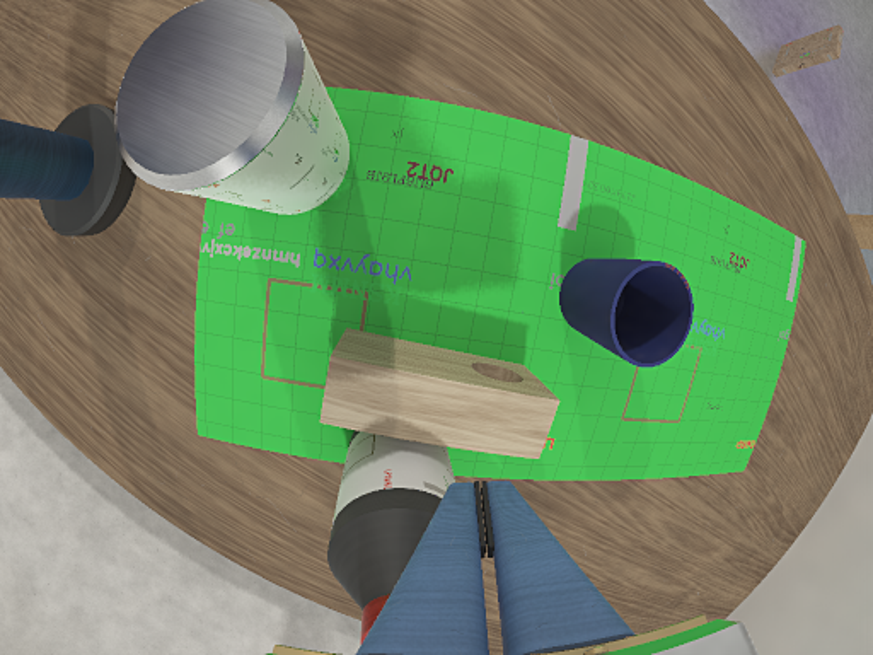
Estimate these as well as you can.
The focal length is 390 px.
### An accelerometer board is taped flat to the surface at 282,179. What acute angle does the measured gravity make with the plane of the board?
roughly 0°

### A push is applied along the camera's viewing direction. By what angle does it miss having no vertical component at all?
roughly 77°

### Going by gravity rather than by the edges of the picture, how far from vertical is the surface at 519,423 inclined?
roughly 90°

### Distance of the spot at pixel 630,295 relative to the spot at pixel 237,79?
roughly 23 cm

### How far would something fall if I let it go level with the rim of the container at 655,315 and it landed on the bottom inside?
roughly 6 cm

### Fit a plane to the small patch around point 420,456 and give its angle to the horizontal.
roughly 90°

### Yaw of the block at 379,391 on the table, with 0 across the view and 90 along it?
roughly 14°

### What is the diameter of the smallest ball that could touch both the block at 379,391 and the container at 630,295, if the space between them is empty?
roughly 4 cm

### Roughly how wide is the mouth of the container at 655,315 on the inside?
roughly 5 cm

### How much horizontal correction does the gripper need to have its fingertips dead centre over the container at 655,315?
roughly 11 cm

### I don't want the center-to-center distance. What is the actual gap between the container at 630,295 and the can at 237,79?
roughly 14 cm

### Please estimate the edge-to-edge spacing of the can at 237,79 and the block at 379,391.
roughly 7 cm

